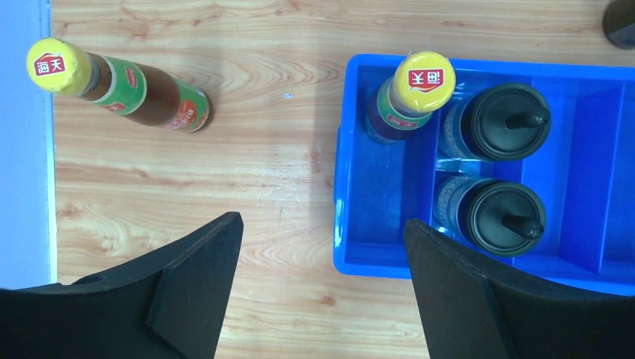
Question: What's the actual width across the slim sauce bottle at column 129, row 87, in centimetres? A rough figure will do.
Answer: approximately 4 cm

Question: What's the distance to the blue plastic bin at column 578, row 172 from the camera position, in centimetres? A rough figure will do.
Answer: approximately 34 cm

